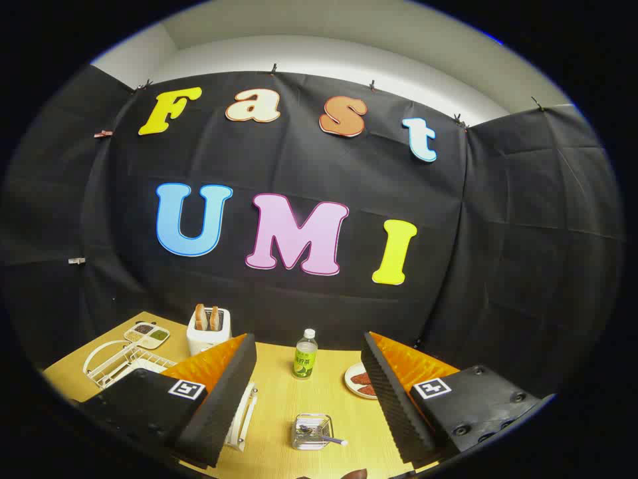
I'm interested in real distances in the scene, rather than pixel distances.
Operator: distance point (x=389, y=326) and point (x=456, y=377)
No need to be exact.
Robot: ~92 cm
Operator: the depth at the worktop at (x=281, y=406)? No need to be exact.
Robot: ~38 cm
